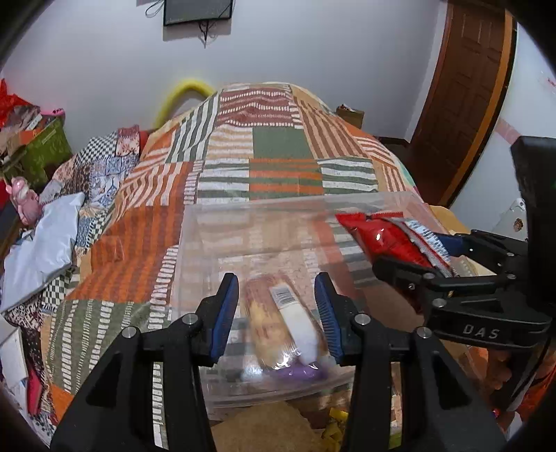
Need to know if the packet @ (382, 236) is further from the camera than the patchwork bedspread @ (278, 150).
No
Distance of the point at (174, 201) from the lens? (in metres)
0.280
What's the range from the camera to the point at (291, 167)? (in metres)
0.349
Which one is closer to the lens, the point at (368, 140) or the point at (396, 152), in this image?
point at (368, 140)
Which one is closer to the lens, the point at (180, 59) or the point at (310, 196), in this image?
point at (310, 196)
